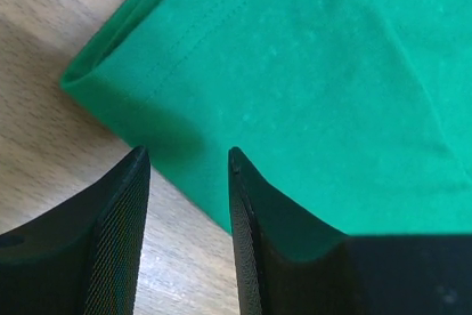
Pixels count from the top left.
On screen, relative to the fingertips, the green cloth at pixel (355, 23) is higher.
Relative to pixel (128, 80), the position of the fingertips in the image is lower.
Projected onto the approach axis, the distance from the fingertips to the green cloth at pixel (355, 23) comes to 6.9 centimetres.
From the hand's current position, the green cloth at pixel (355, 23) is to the right.
